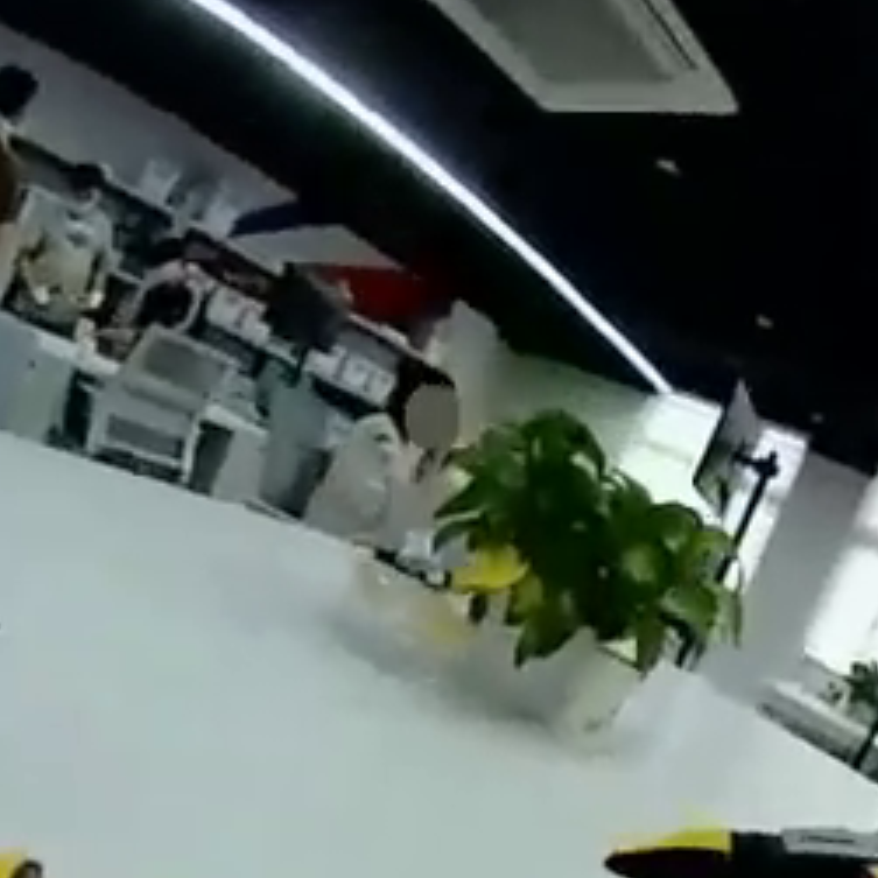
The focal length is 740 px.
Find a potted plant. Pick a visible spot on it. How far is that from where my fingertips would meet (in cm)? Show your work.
Where the fingertips would meet: pixel (447, 817), depth ≈ 12.4 cm
Potted plant: pixel (589, 575), depth ≈ 76.0 cm
Ahead = object depth - fingertip depth = 76.0 - 12.4 = 63.6 cm
Right of the fingertips ≈ 13.5 cm
Down from the fingertips ≈ -0.5 cm
Straight-line distance = √(ahead² + right² + down²) = √(63.6² + 13.5² + (-0.5)²) = 65.0 cm
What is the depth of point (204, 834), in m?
0.335
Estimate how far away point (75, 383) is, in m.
2.634
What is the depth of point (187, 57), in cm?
378.2
